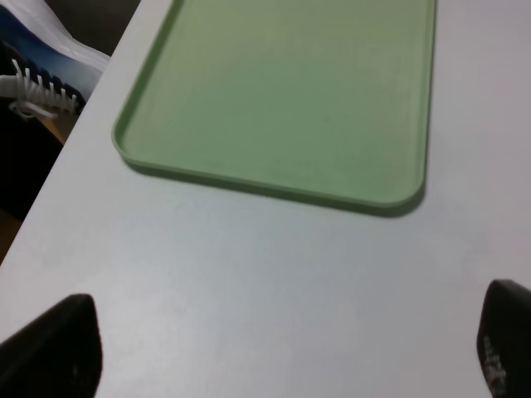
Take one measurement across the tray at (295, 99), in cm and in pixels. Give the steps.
Physical size: about 26.0 cm
Opposite edges: (134, 88), (428, 107)
Size in the image = sqrt((428 - 134)^2 + (107 - 88)^2) = 295 px
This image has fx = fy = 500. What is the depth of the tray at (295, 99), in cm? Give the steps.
Depth = focal length * physical size / size in the image = 500 * 26.0 / 295 = 44.1 cm
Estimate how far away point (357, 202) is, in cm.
39.2
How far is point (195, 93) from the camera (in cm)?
45.5
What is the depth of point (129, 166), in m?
0.415
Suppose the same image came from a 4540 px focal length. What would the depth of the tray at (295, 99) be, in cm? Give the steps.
Depth = focal length * physical size / size in the image = 4540 * 26.0 / 295 = 400.1 cm
